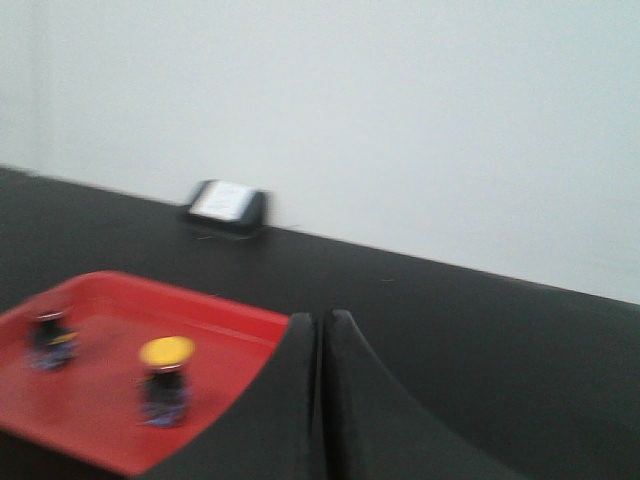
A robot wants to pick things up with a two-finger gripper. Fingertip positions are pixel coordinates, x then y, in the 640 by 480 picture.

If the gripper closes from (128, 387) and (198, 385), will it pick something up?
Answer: Yes

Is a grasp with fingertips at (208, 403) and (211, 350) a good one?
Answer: No

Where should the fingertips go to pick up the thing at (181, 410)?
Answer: [[133, 378], [197, 373]]

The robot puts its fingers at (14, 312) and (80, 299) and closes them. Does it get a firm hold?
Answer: No

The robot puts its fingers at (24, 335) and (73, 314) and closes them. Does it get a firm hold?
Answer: Yes

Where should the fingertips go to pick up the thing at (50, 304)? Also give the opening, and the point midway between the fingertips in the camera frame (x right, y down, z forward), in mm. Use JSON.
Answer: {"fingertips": [[15, 332], [82, 320]], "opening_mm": 62, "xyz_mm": [-280, 107, 522]}

